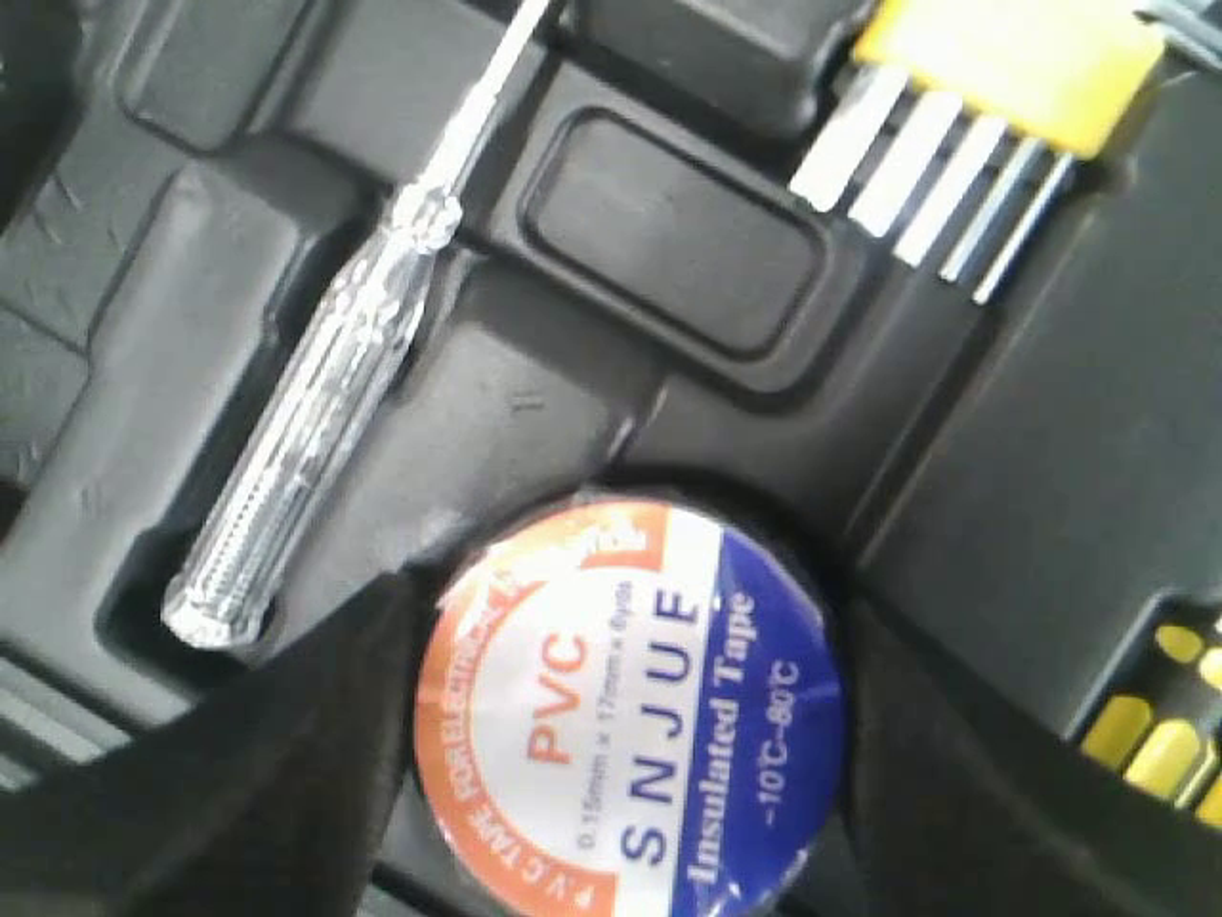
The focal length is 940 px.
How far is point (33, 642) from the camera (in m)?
0.13
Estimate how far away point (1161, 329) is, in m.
0.12
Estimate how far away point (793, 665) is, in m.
0.11
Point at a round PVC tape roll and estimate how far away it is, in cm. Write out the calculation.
Position in the image: (631, 698)
Edge pixels: (417, 707), (842, 707)
Size in the image = 842 - 417 = 425 px
Physical size ~ 4.9 cm
Distance from the camera = focal length * physical size / size in the image = 940 * 4.9 / 425 = 10.8 cm
